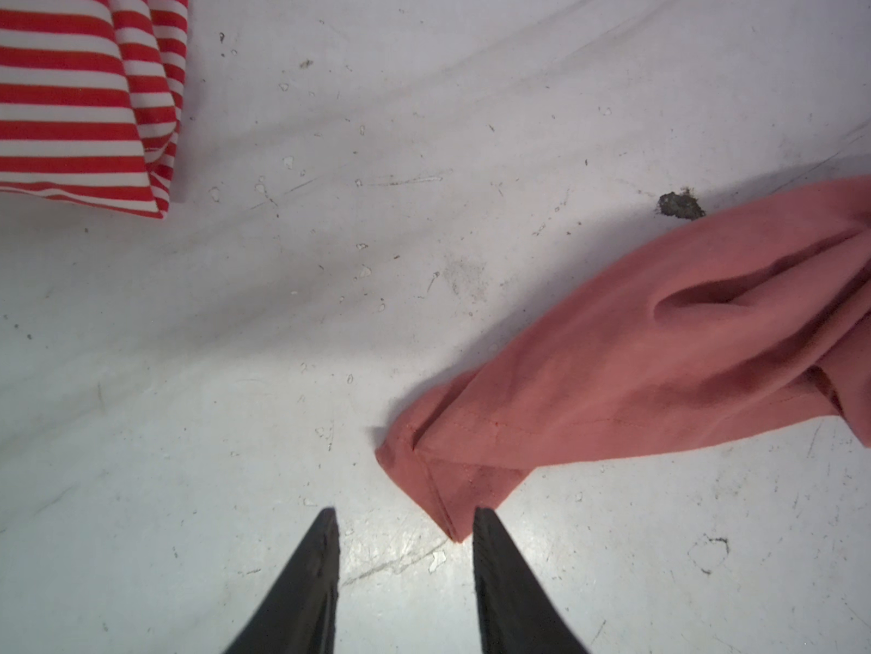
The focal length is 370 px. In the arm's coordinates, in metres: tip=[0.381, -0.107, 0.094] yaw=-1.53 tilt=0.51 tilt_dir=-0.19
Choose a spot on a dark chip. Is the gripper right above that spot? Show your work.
Dark chip: at (679, 205)
Going straight down, the gripper lands at: (387, 448)
Offset right in the picture: about 0.151 m
Offset up in the picture: about 0.111 m
Picture right, in the arm's axes = (cos(yaw), sin(yaw)) = (cos(-1.53), sin(-1.53)) = (0.041, -0.999)
Picture up, in the arm's axes = (-sin(yaw), cos(yaw)) = (0.999, 0.041)
Move = offset right * picture right + offset up * picture up = 0.151 * (0.041, -0.999) + 0.111 * (0.999, 0.041) = (0.117, -0.146) m
New position = tip + move = (0.381, -0.107) + (0.117, -0.146) = (0.498, -0.253) m
Length of the move = sqrt(0.117^2 + (-0.146)^2) = 0.187 m
Lined up (within 0.02 m)? 0.187 >= 0.02, so no
